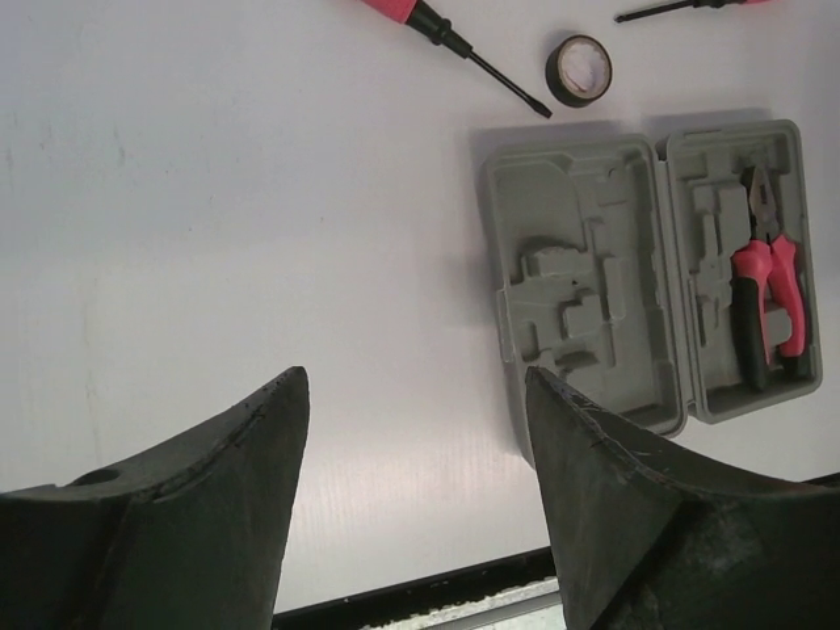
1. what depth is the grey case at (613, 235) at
Maybe 341 mm.
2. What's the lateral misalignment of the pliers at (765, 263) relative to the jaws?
Close to 244 mm right.
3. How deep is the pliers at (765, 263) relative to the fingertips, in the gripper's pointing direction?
Approx. 174 mm.
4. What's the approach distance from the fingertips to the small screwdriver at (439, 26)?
About 234 mm.
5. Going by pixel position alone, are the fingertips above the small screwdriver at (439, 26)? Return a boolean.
False.
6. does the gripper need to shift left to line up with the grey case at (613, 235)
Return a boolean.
false
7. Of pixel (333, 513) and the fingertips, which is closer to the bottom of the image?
Pixel (333, 513) is closer to the bottom edge than the fingertips.
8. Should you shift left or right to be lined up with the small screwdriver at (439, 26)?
Pretty sure it's right.
